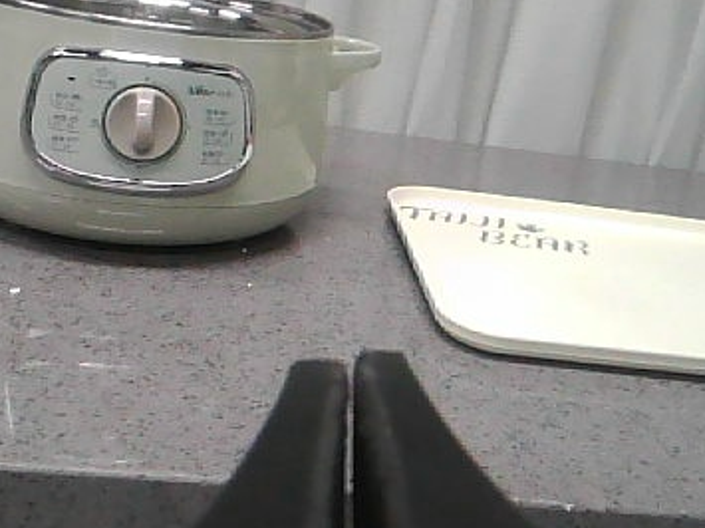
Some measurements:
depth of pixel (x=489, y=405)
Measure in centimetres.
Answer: 45.8 cm
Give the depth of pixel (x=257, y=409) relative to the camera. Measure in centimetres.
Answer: 42.1 cm
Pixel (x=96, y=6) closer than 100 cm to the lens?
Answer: Yes
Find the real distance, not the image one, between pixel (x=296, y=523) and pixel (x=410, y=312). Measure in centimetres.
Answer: 46.7 cm
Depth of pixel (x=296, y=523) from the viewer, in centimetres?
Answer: 8.2 cm
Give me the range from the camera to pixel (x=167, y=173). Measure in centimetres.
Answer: 51.9 cm
